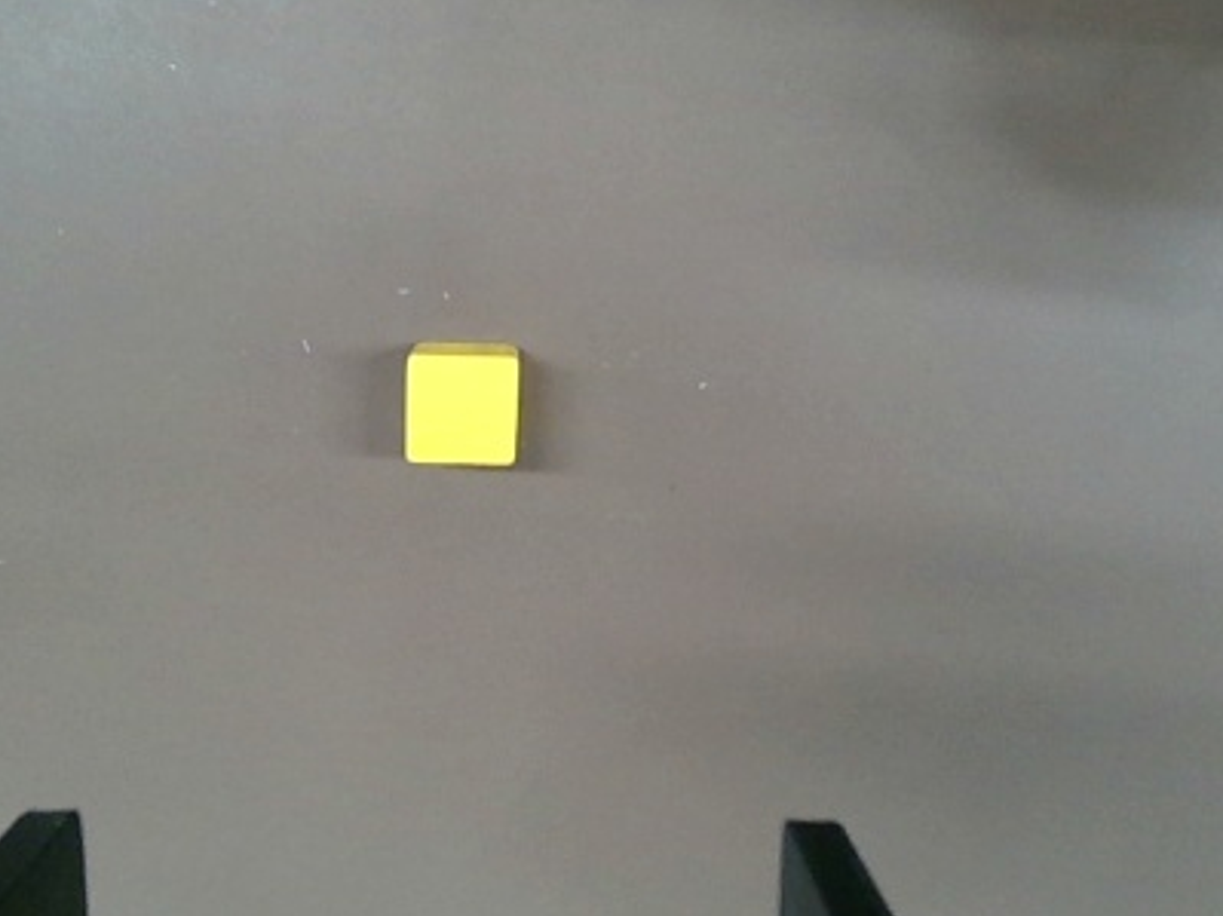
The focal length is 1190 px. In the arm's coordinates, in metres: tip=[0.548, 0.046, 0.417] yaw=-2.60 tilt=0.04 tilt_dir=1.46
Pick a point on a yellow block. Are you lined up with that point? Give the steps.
Yellow block: at (461, 412)
Spot straight below the gripper: (509, 430)
Offset right in the image ≈ -0.022 m
Offset up in the image ≈ 0.008 m
Image right, in the arm's axes = (cos(yaw), sin(yaw)) = (cos(-2.60), sin(-2.60)) = (-0.857, -0.516)
Image up, in the arm's axes = (-sin(yaw), cos(yaw)) = (0.516, -0.857)
Move = offset right × image right + offset up × image up = -0.022 × (-0.857, -0.516) + 0.008 × (0.516, -0.857) = (0.023, 0.004) m
New position = tip + move = (0.548, 0.046) + (0.023, 0.004) = (0.571, 0.050) m
Length of the move = √(0.023² + 0.004²) = 0.023 m
Lined up (within 0.02 m)? 0.023 ≥ 0.02, so no
